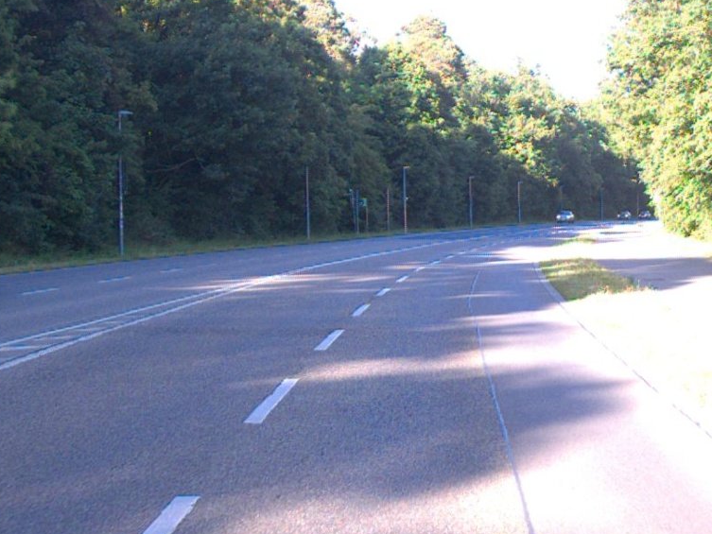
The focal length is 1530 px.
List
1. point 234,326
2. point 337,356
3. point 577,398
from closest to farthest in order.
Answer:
point 577,398 < point 337,356 < point 234,326

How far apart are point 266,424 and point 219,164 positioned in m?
60.8

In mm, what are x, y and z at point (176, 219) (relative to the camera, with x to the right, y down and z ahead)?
(-8708, -2186, 75043)

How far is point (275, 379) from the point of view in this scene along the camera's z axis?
14.1 metres

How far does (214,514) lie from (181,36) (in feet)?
204

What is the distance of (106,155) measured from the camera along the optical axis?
186 ft

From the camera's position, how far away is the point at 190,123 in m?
71.0

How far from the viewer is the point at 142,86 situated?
7400cm

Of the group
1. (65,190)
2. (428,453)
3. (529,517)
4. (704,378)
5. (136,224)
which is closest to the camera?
(529,517)

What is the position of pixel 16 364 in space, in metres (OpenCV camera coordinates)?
(-3.36, 0.92, 15.52)

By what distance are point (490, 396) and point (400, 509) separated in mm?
4857

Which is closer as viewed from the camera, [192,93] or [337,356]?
[337,356]

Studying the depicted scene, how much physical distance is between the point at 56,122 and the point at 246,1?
20750 mm

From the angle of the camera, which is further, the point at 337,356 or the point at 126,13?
the point at 126,13

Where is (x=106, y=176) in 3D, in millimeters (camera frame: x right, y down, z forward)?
(-9265, -3225, 57666)

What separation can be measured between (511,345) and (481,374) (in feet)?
10.5

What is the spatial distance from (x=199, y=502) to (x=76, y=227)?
48346 millimetres

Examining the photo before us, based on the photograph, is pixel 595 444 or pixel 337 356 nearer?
pixel 595 444

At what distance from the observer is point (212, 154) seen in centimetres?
7676

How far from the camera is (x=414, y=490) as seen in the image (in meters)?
8.44

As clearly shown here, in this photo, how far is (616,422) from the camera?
11253 mm

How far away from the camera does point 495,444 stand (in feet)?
33.0

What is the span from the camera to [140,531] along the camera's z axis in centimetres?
746
